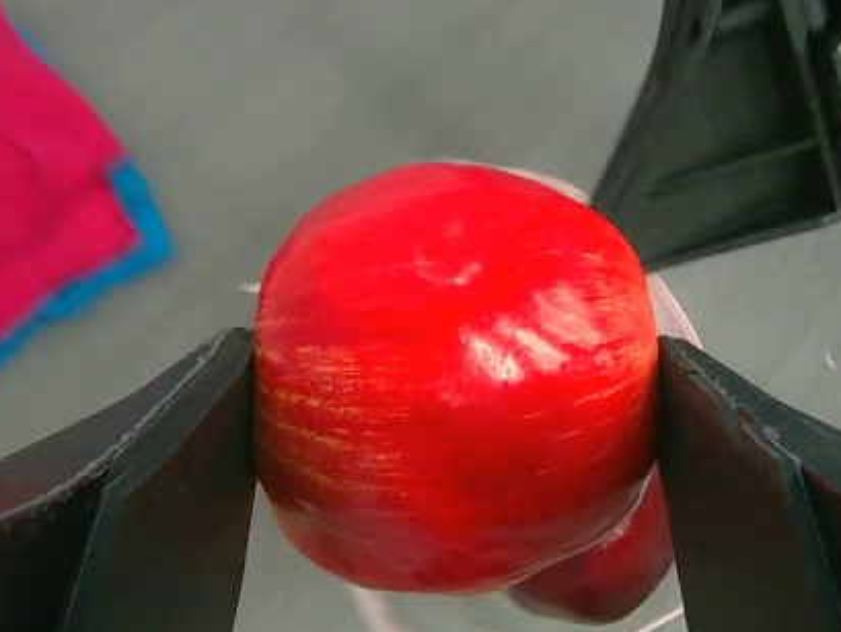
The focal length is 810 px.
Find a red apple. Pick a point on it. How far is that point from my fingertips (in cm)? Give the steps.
Where the fingertips would meet: pixel (458, 348), depth ≈ 14.9 cm
Red apple: pixel (459, 332), depth ≈ 11.7 cm
Ahead = object depth − fingertip depth = 11.7 − 14.9 = -3.2 cm
Right of the fingertips ≈ 0.1 cm
Down from the fingertips ≈ -0.6 cm
Straight-line distance = √(ahead² + right² + down²) = √((-3.2)² + 0.1² + (-0.6)²) = 3.3 cm
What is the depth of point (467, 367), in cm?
11.6
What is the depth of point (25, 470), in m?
0.083
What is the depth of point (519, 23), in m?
0.604
